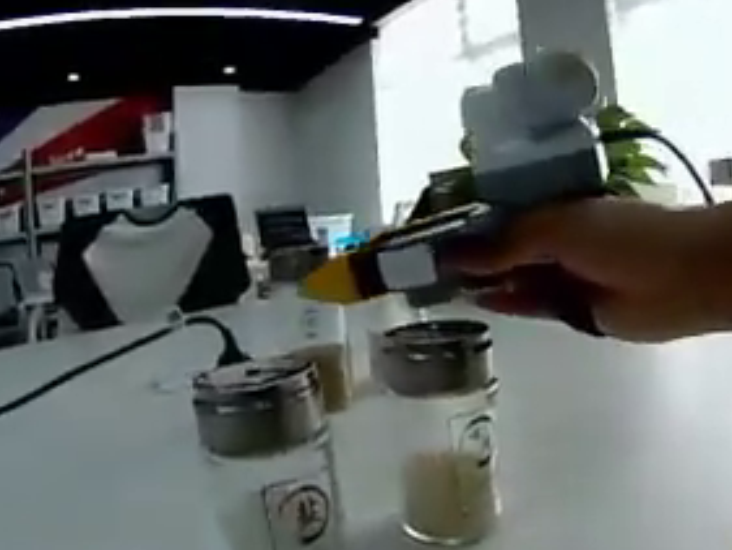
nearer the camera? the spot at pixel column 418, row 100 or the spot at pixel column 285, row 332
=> the spot at pixel column 285, row 332
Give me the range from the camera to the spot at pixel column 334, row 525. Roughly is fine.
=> 173 mm
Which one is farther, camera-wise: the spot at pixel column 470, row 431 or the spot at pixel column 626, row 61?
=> the spot at pixel column 626, row 61
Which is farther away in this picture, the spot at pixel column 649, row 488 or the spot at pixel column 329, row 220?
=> the spot at pixel column 329, row 220
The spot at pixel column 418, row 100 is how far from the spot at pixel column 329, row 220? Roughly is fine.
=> 1129 mm
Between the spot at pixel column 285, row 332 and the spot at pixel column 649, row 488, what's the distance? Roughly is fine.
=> 588 mm
